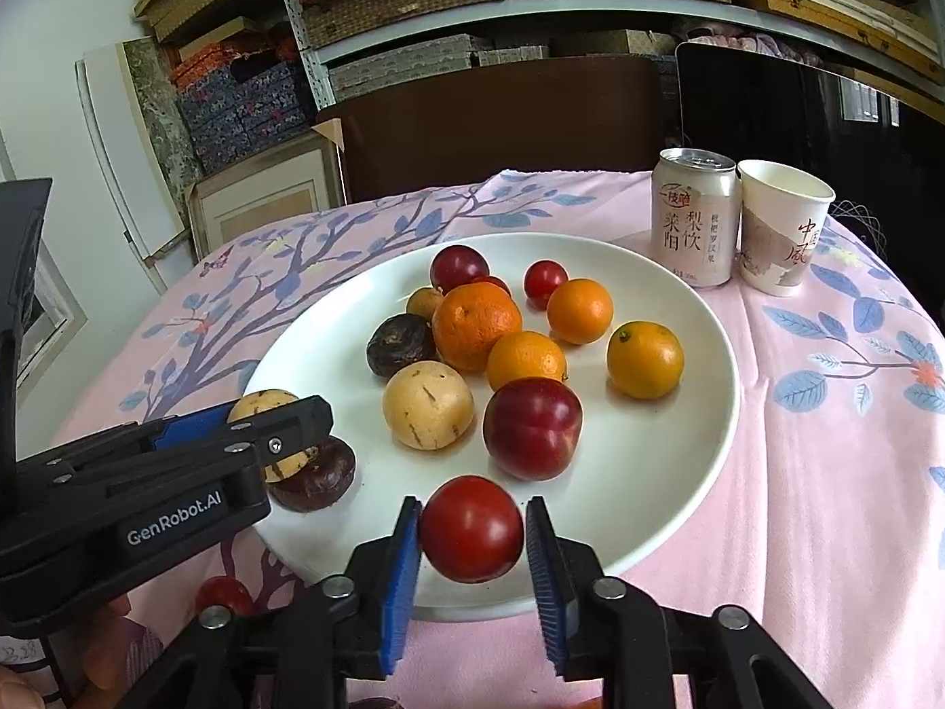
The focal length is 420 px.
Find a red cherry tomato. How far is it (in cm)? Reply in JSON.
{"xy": [471, 529], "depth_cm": 10.5}
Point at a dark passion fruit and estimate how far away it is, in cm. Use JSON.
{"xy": [317, 481], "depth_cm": 17.1}
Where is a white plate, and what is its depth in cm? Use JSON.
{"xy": [697, 430], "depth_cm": 15.6}
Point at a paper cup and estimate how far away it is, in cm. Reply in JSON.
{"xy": [782, 233], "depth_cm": 19.9}
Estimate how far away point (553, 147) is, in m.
0.862
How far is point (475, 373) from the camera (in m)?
0.225
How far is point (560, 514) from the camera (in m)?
0.163
